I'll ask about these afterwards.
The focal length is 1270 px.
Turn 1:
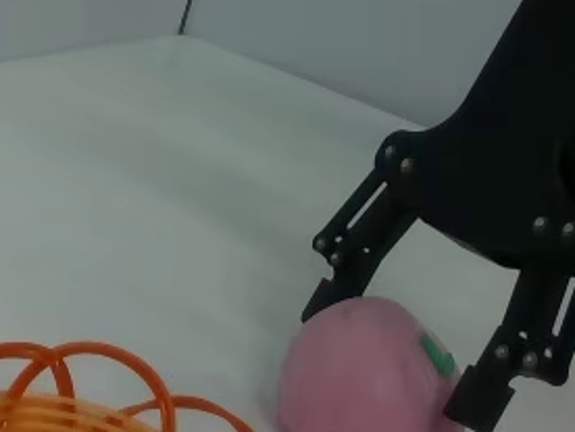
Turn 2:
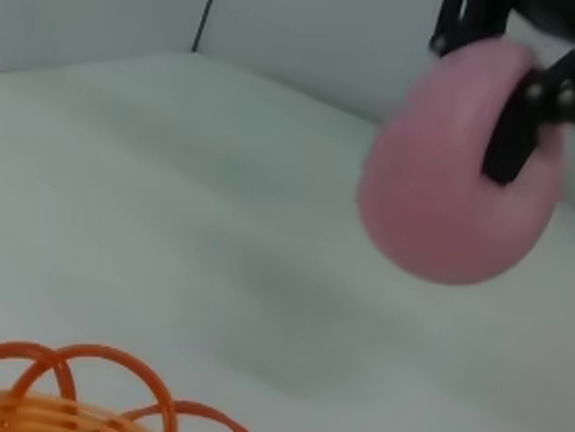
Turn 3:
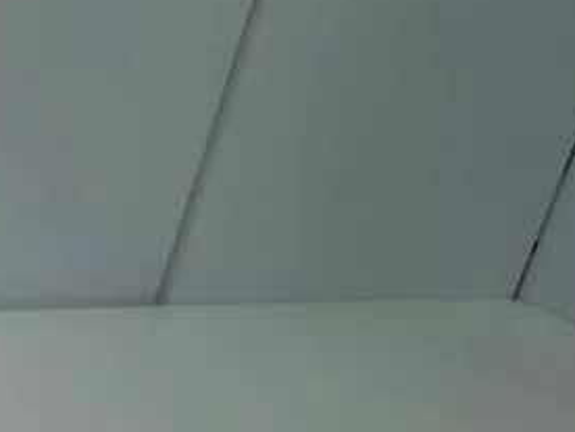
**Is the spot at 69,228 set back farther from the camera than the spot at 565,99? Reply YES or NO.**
NO

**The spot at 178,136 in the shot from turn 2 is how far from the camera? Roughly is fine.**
727mm

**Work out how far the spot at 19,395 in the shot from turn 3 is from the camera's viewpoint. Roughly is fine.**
509mm

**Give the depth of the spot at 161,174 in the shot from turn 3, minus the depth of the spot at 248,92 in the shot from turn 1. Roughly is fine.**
-199mm

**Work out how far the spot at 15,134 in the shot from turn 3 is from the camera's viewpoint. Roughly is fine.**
562mm

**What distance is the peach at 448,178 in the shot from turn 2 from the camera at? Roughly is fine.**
387mm

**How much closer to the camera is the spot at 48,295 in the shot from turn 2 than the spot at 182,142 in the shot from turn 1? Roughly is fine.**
221mm

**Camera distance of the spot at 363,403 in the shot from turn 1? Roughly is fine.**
408mm

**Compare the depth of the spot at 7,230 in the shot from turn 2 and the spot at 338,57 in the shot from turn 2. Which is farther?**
The spot at 338,57 in the shot from turn 2

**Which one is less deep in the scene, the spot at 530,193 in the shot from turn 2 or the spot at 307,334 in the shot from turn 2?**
The spot at 530,193 in the shot from turn 2

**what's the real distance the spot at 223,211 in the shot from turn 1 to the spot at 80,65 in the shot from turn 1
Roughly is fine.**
211mm

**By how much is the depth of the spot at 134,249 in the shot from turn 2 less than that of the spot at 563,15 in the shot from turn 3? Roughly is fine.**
335mm

